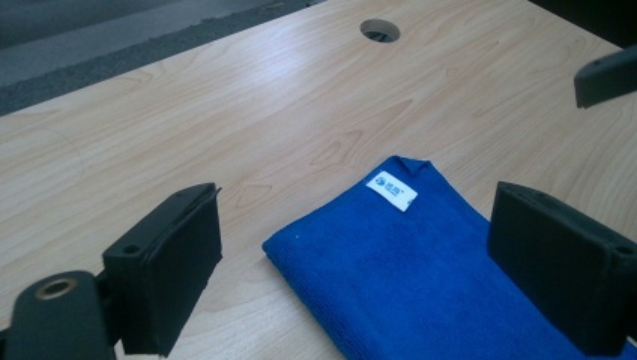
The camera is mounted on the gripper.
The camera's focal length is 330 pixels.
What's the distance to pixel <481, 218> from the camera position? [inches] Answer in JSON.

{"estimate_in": 9.9}

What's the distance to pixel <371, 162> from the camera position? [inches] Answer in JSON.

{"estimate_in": 11.0}

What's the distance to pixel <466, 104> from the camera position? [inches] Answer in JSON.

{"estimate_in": 13.0}

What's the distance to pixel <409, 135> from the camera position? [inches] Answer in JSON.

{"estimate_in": 11.8}

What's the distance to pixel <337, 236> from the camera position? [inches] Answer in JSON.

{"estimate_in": 9.1}

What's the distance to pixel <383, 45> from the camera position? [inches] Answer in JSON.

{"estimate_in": 14.7}

